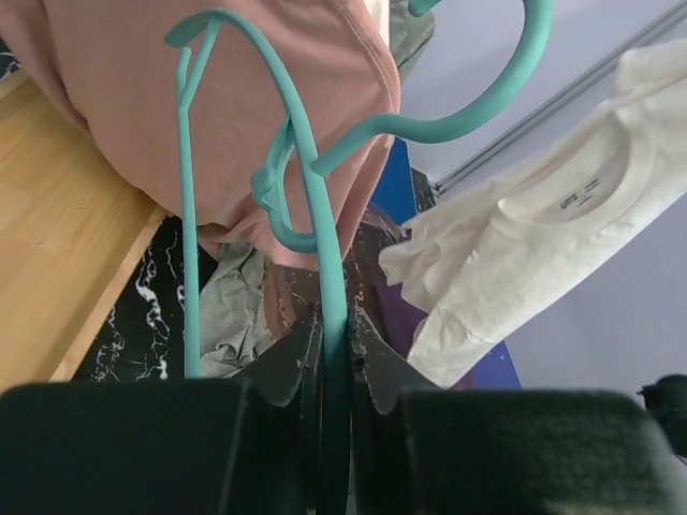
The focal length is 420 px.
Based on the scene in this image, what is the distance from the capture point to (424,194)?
1.22m

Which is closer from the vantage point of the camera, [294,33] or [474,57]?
[294,33]

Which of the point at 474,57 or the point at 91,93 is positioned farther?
the point at 474,57

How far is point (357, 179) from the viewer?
0.38 metres

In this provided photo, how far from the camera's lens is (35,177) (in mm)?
527

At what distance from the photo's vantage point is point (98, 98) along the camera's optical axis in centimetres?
46.0

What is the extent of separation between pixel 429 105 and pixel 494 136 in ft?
0.84

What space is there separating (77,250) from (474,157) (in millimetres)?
1069

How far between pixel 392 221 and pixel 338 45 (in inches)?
20.61

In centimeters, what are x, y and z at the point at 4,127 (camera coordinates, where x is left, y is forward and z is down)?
(43.7, 53.2, -17.2)

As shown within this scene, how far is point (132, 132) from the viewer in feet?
1.56

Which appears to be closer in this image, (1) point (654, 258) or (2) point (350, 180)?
(2) point (350, 180)

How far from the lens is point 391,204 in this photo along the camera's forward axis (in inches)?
37.49

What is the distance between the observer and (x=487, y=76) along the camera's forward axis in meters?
0.99

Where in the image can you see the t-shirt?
[537,237]

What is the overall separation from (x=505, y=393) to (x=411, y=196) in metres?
1.02

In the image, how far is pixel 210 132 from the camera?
0.41 m

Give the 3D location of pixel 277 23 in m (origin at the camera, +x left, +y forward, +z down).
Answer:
(0.051, 0.312, -0.180)
